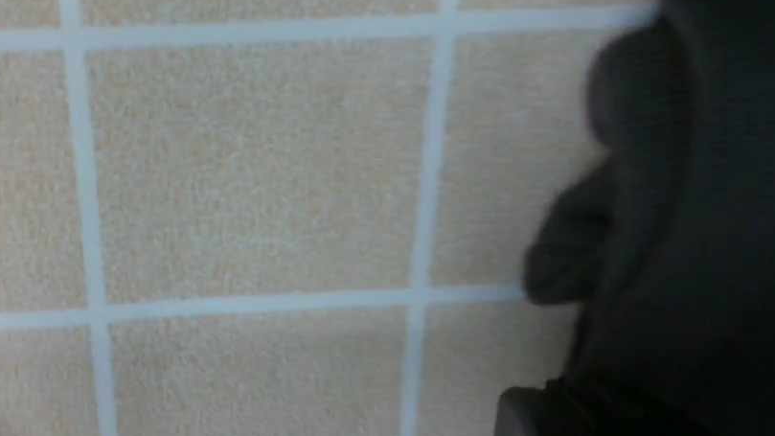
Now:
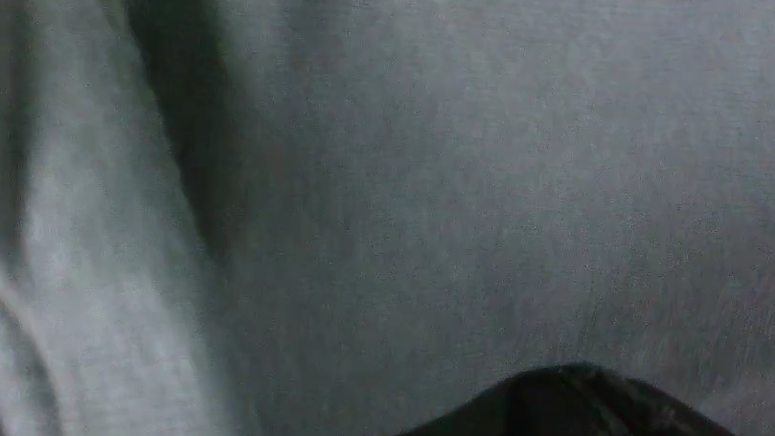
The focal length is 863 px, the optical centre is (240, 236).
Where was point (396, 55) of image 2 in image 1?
out of view
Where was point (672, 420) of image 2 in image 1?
on the gripper
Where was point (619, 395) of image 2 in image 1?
on the gripper
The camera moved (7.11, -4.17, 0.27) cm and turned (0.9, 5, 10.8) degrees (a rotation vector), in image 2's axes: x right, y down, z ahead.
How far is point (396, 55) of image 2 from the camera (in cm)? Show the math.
Same point in image 1: out of view, so can't triangulate
Depth ≈ 10.4 cm
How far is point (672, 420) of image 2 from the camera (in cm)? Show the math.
Same point in image 1: it moves with the camera, so can't triangulate
Depth ≈ 10.0 cm
